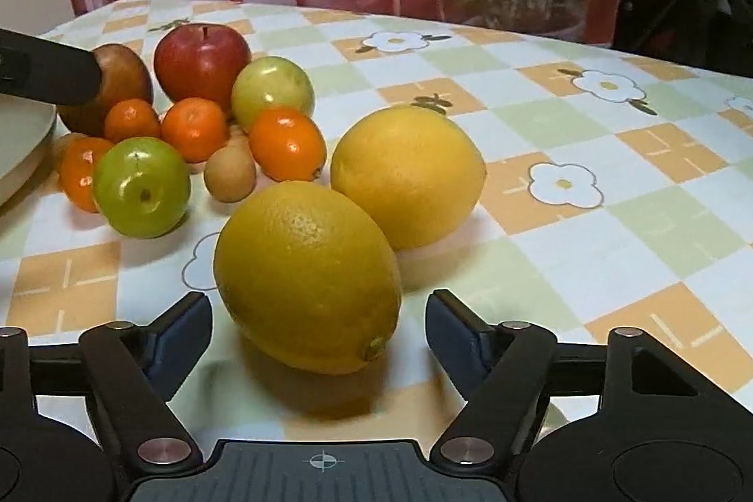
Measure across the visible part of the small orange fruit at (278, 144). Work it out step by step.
Real span ≈ 4.0 cm
Opposite edges: (249, 144), (325, 144)
Span in pixels = 325 − 249 = 76 px
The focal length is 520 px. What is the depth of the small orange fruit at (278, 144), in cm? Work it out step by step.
Distance = focal length × real span ÷ span in pixels = 520 × 4.0 ÷ 76 = 27.4 cm
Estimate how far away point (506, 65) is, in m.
0.39
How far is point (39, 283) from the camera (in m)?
0.22
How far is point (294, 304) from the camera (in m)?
0.13
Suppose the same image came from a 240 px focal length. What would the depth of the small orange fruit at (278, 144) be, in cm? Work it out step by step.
Distance = focal length × real span ÷ span in pixels = 240 × 4.0 ÷ 76 = 12.6 cm
